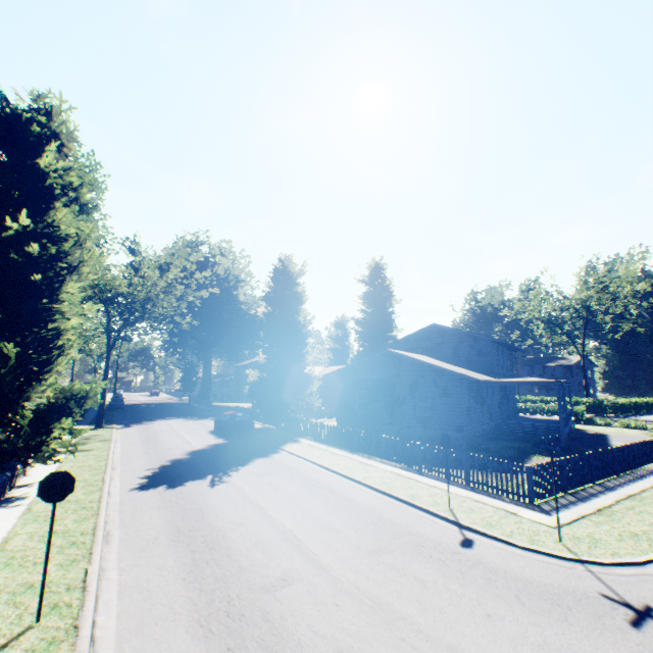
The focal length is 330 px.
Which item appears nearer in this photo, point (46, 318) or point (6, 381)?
point (6, 381)

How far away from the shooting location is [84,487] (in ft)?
39.8

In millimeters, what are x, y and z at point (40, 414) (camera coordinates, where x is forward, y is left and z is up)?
(12781, 11204, -3455)

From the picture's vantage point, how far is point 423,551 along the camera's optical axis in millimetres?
7996

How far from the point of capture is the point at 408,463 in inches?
628

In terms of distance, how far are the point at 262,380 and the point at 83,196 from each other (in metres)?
17.1

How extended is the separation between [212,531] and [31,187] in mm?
14866

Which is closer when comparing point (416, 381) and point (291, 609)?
point (291, 609)

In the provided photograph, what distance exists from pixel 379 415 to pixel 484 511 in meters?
14.5

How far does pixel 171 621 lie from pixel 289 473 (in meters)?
9.31

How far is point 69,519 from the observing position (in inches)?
365

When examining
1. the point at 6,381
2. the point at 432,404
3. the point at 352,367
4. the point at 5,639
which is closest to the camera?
the point at 5,639

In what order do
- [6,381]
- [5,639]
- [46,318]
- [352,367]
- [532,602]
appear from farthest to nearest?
[352,367] → [46,318] → [6,381] → [532,602] → [5,639]

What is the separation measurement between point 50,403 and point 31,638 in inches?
395

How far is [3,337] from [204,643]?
13.6m

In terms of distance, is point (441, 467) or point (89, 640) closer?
point (89, 640)

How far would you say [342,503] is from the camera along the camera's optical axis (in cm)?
1112

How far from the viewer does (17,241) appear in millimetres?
11609

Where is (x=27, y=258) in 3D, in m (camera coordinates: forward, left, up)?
(12.12, 11.12, 2.52)

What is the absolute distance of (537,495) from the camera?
11.4m

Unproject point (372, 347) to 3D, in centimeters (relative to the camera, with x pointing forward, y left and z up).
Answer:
(5284, -751, -339)

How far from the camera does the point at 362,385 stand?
2605 centimetres

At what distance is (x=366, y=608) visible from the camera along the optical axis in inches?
232
